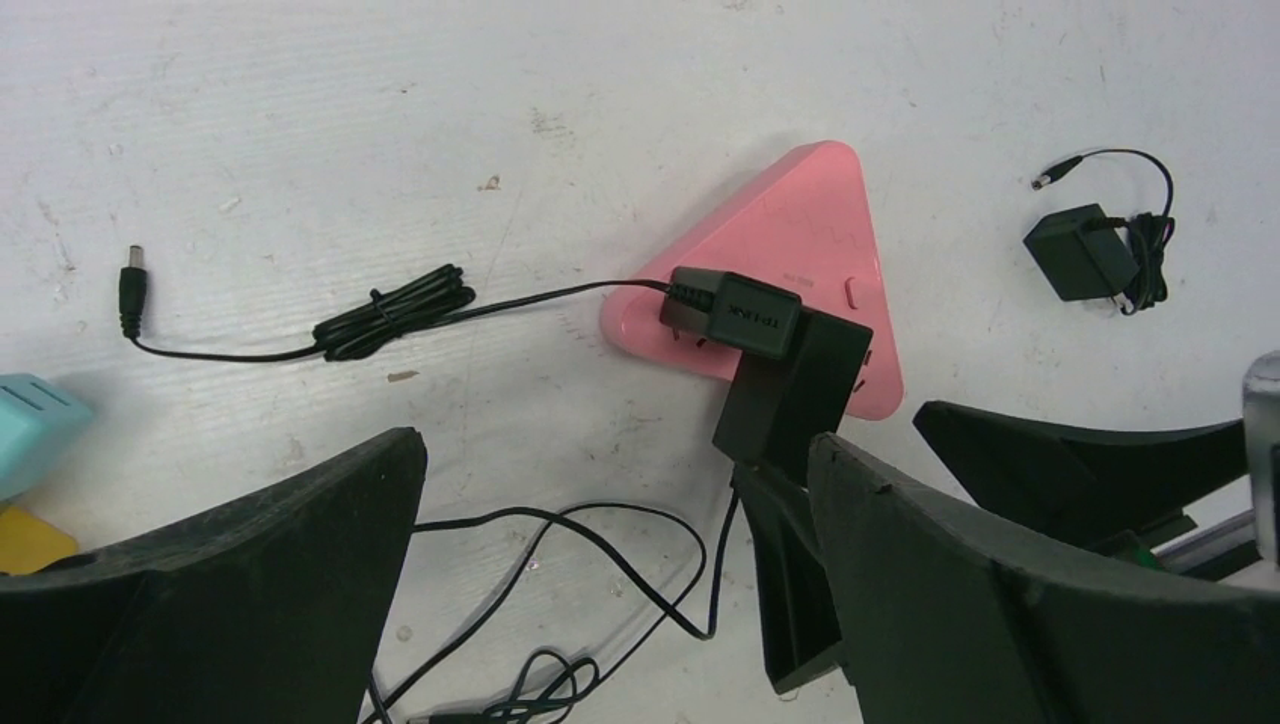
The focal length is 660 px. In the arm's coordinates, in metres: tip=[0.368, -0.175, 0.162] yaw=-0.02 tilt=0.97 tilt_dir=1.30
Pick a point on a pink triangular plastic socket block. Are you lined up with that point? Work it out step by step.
Pink triangular plastic socket block: pixel (788, 234)
Spot straight below the gripper: (515, 419)
Offset right in the picture ≈ 0.111 m
Offset up in the picture ≈ 0.082 m
Picture right, in the arm's axes = (cos(yaw), sin(yaw)) = (cos(-0.02), sin(-0.02)) = (1.000, -0.020)
Picture up, in the arm's axes = (-sin(yaw), cos(yaw)) = (0.020, 1.000)
Move = offset right × picture right + offset up × picture up = 0.111 × (1.000, -0.020) + 0.082 × (0.020, 1.000) = (0.113, 0.080) m
New position = tip + move = (0.368, -0.175) + (0.113, 0.080) = (0.481, -0.095) m
Length of the move = √(0.113² + 0.080²) = 0.138 m
Lined up (within 0.02 m)? 0.138 ≥ 0.02, so no
